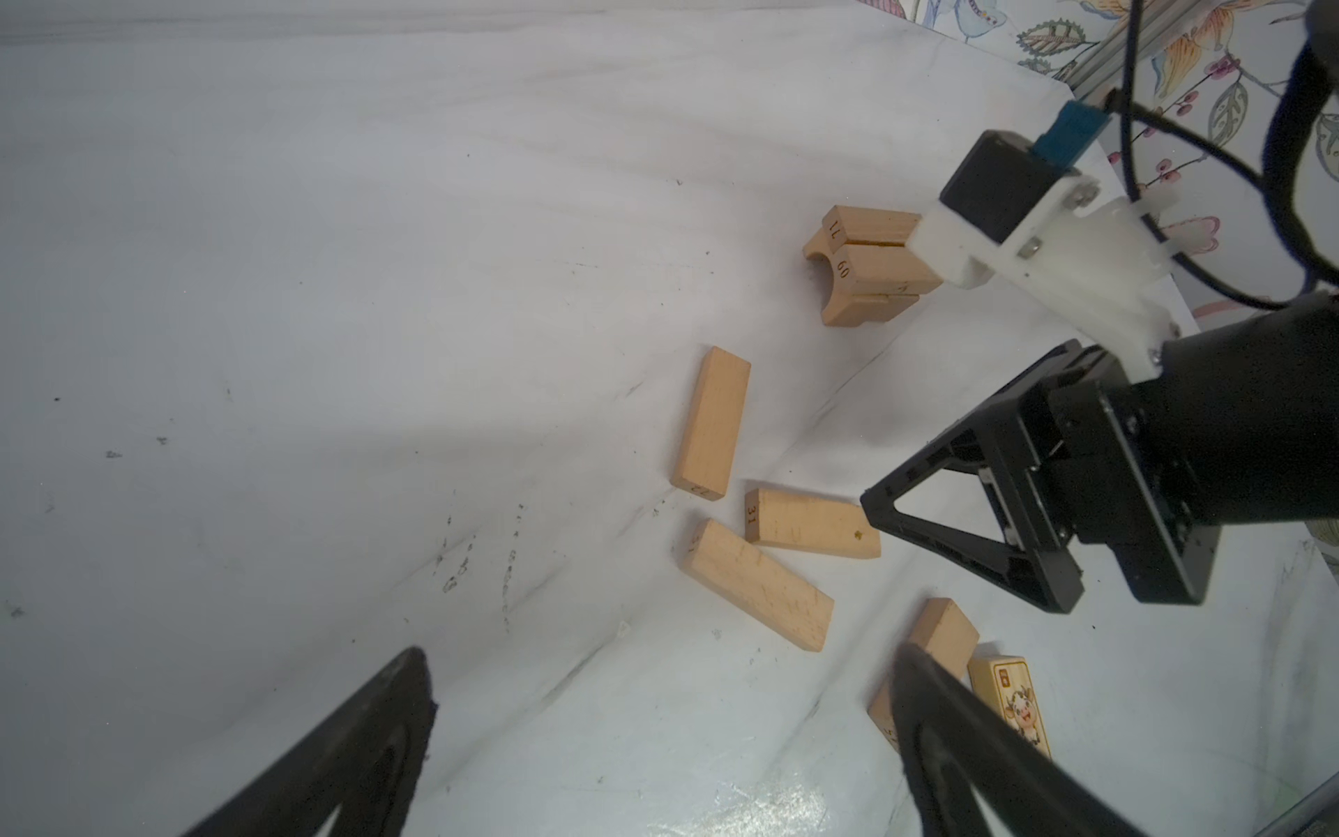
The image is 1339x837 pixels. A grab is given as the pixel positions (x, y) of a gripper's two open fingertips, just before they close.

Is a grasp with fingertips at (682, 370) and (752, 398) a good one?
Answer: Yes

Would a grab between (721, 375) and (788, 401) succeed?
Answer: No

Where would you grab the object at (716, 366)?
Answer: [[669, 406], [747, 442]]

